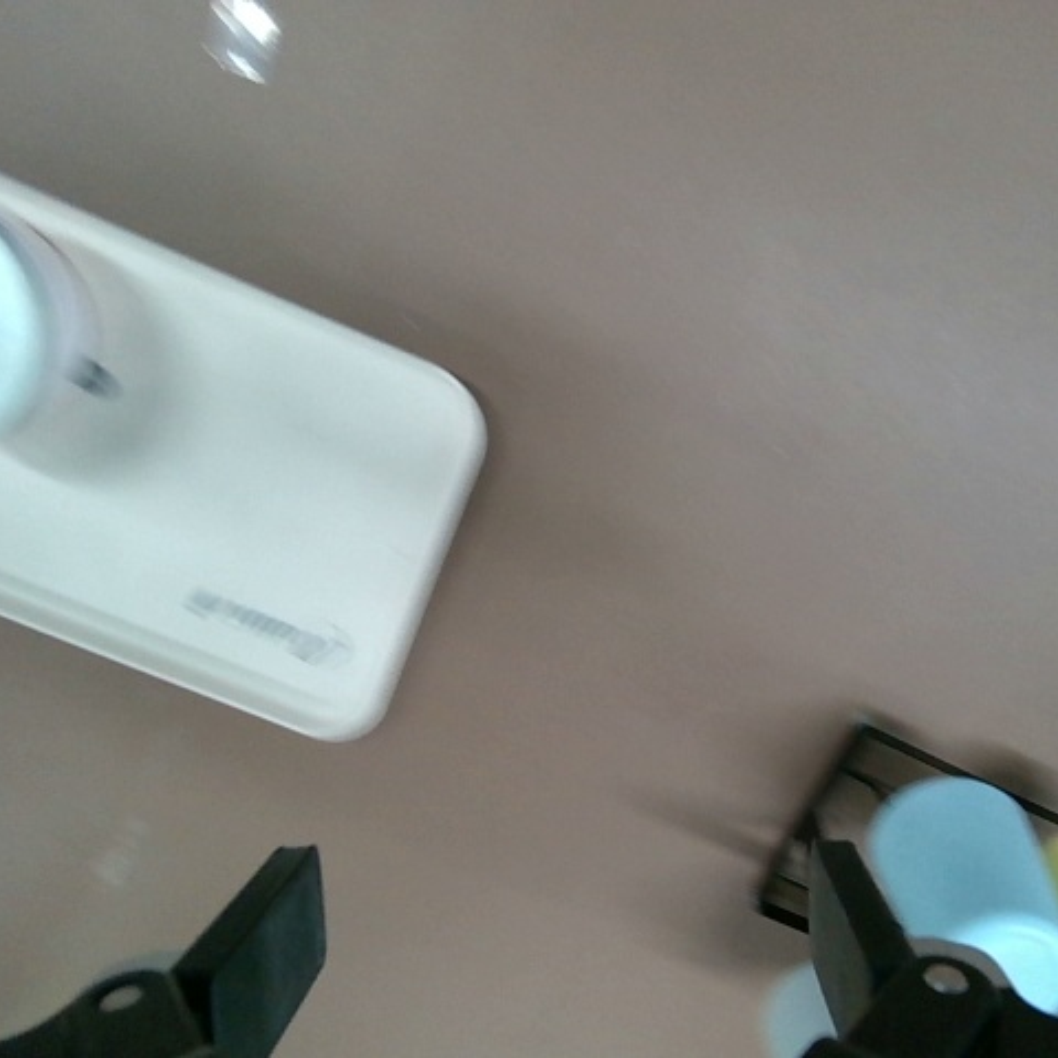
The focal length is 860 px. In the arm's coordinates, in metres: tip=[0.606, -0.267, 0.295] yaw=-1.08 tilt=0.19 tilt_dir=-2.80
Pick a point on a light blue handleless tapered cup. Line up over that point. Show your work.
Light blue handleless tapered cup: pixel (953, 847)
Going straight down, the gripper lands at: (619, 503)
Error right in the picture ≈ 0.149 m
Error up in the picture ≈ -0.134 m
Picture right, in the arm's axes = (cos(yaw), sin(yaw)) = (cos(-1.08), sin(-1.08)) = (0.471, -0.882)
Picture up, in the arm's axes = (-sin(yaw), cos(yaw)) = (0.882, 0.471)
Move = error right * picture right + error up * picture up = 0.149 * (0.471, -0.882) + (-0.134) * (0.882, 0.471) = (-0.048, -0.195) m
Target = tip + move = (0.606, -0.267) + (-0.048, -0.195) = (0.558, -0.462) m
Distance to move = sqrt((-0.048)^2 + (-0.195)^2) = 0.201 m
Lined up before the move (within 0.02 m)? 0.201 >= 0.02, so no
